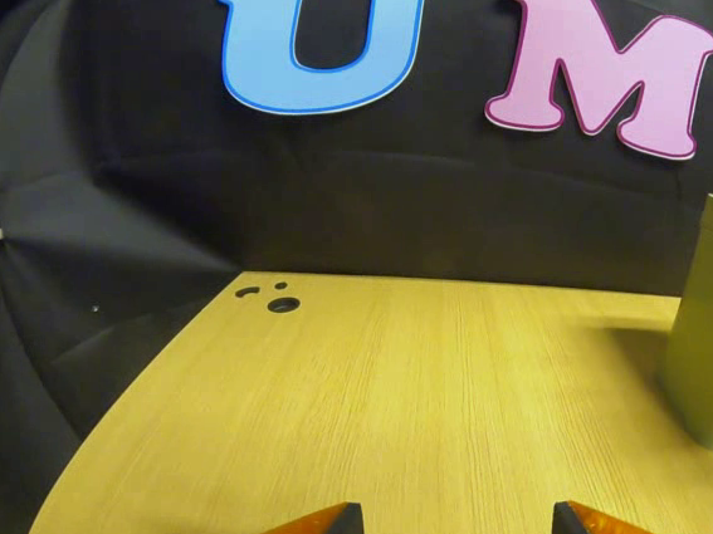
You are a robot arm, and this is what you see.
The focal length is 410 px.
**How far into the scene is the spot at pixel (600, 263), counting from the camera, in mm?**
approx. 609 millimeters

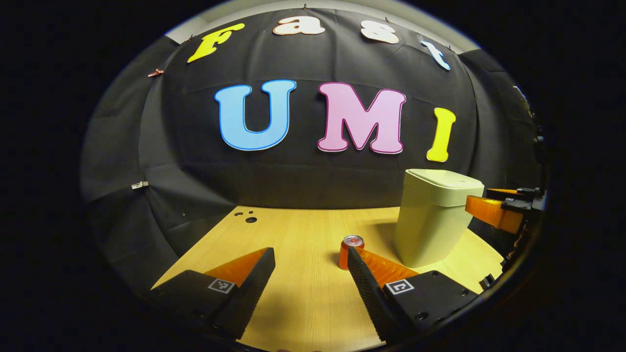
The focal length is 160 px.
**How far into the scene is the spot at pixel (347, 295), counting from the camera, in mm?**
approx. 282 millimeters

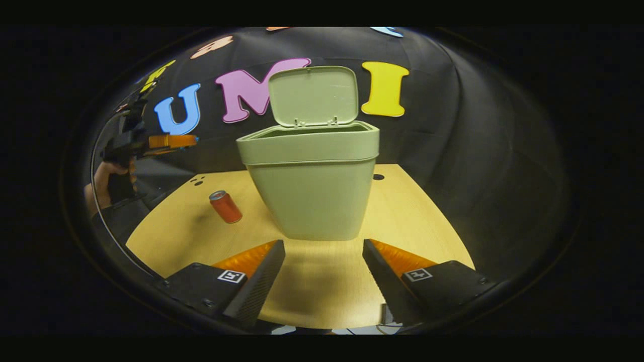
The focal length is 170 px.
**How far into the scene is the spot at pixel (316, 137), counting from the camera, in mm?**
approx. 187 millimeters

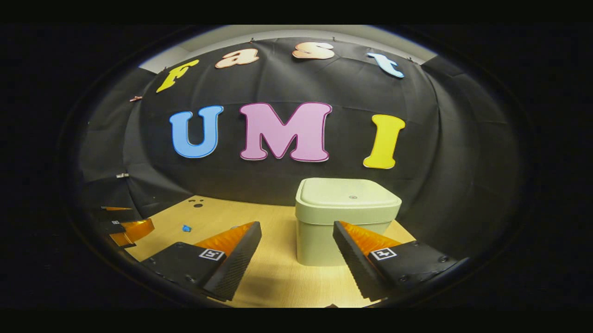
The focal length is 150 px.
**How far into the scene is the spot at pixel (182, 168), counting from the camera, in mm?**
approx. 594 millimeters

